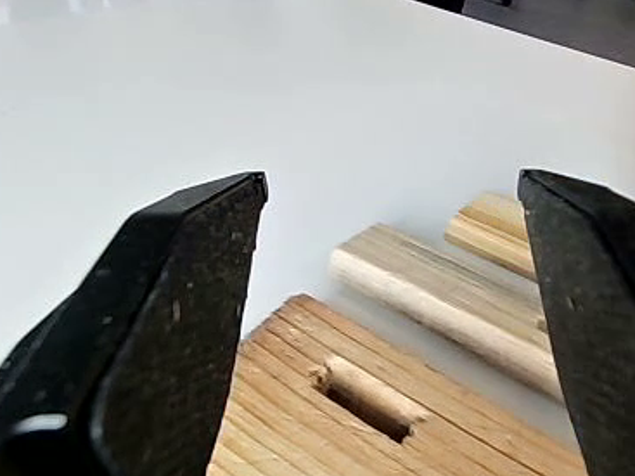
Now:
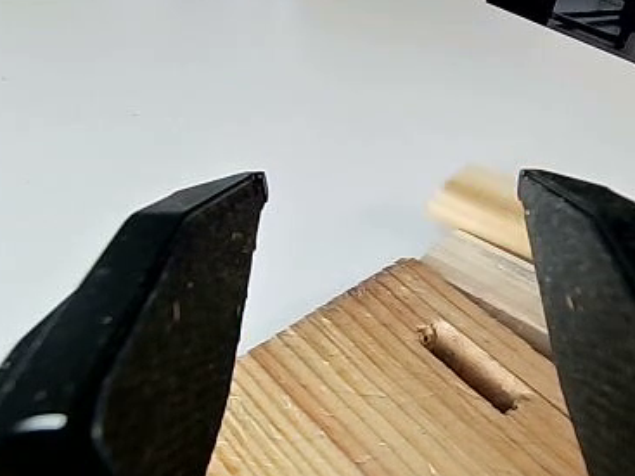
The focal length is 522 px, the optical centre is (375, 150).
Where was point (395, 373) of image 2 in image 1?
[287, 428]
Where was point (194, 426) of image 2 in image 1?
on the gripper
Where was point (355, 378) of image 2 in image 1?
[245, 445]
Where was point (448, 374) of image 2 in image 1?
[343, 414]
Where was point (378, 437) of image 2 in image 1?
out of view
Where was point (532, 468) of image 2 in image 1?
out of view
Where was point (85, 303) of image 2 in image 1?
on the gripper
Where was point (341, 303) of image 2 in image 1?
hidden
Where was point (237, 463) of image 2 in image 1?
out of view
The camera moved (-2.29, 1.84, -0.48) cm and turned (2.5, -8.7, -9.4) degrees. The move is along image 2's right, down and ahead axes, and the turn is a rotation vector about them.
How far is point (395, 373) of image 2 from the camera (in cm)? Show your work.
Same point in image 1: (287, 428)
Lens distortion: small
Without the rotation = (287, 428) rotated by (-2.5, 8.7, 9.4) degrees = (320, 440)
Disparity in x = 320 - 395 = -75 px
Pixels from centre = 320 - 375 = -55 px
Depth = (focal length * move right - pixels from centre * move ahead) / disparity = (522 * (-2.29) - (-55) * (-0.48)) / (-75) = (-1195.38 - 26.4) / (-75) = -1221.78 / (-75) = 16.3 cm
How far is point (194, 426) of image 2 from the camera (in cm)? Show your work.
Same point in image 1: it moves with the camera, so can't triangulate
Depth: about 7.0 cm
